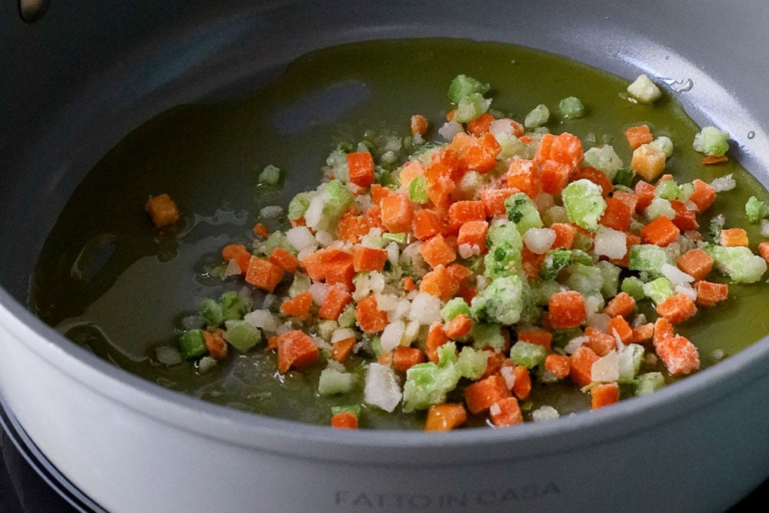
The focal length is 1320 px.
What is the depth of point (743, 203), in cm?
40.4
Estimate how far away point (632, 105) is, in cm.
43.6
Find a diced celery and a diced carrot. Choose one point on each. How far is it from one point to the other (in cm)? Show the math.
Diced celery: pixel (427, 385), depth ≈ 34.1 cm
Diced carrot: pixel (486, 393), depth ≈ 34.2 cm
Difference in the image plane ≈ 1.5 cm
Depth difference = 34.2 - 34.1 = 0.1 cm
Total distance = sqrt(difference in the image plane^2 + depth difference^2) = sqrt(1.5^2 + 0.1^2) = 1.5 cm
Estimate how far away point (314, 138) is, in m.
0.428
